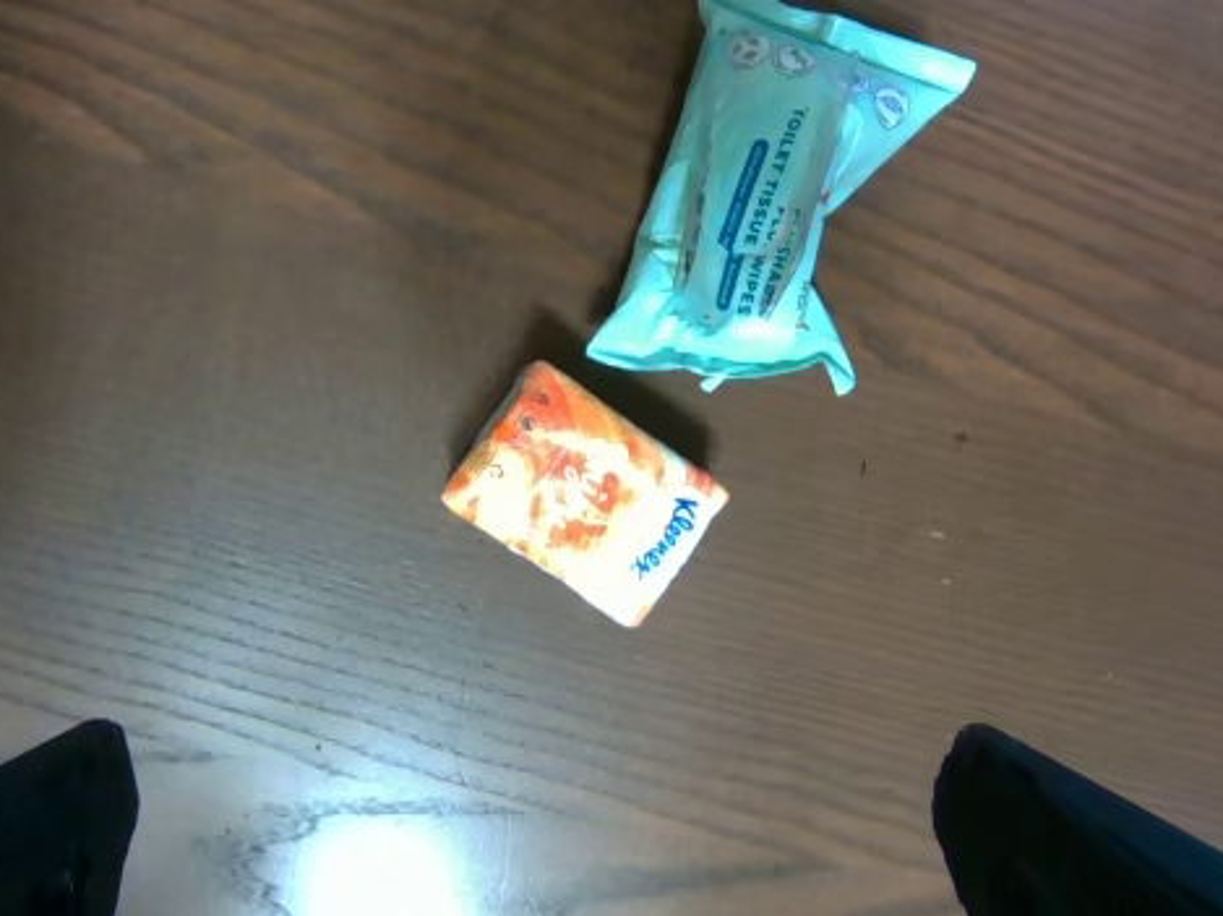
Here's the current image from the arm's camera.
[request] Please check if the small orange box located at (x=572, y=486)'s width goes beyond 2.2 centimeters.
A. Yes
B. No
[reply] A
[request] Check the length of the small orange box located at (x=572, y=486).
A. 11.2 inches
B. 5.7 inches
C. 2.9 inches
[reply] C
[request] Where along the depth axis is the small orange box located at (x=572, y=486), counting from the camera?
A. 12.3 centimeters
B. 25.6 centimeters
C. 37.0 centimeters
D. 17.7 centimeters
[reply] B
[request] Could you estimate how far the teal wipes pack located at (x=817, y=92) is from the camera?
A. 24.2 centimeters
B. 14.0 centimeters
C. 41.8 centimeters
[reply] A
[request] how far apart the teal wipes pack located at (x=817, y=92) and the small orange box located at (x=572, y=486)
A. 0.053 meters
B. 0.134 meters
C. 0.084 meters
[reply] B
